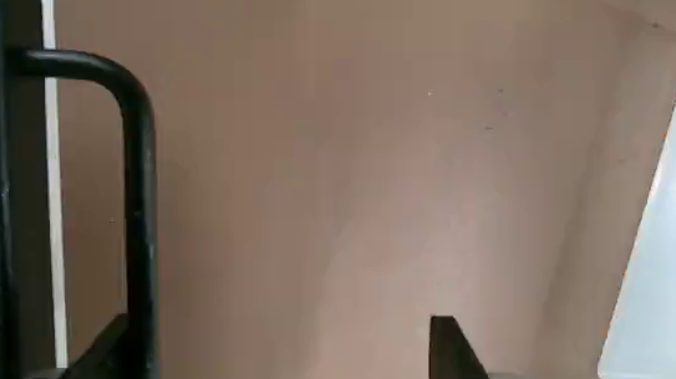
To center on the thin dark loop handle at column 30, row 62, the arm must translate left.
